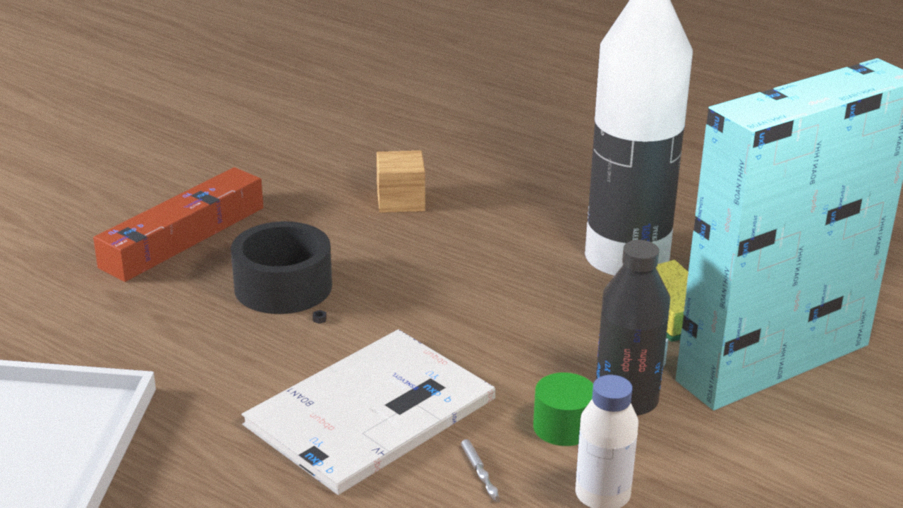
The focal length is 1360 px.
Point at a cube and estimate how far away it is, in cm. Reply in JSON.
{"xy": [401, 181], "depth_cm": 147.9}
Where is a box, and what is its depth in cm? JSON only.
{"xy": [178, 224], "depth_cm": 140.4}
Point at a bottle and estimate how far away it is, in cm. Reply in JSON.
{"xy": [635, 325], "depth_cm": 114.6}
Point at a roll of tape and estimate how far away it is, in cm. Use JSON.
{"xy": [283, 281], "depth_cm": 130.7}
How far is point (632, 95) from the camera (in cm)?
128.8
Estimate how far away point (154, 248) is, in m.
1.388
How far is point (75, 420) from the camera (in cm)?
117.7
